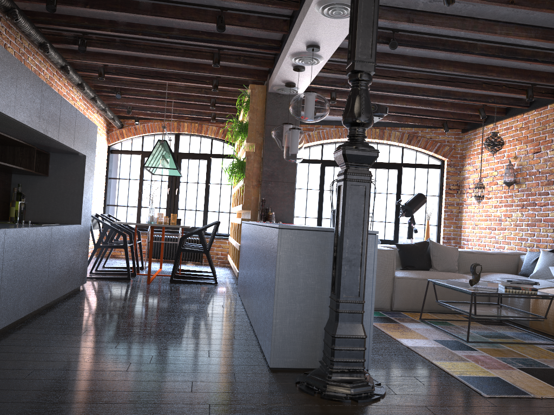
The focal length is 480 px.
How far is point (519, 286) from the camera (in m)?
3.979
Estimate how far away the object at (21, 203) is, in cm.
475.1
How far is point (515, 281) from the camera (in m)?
3.988
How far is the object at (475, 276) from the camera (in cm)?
385.8
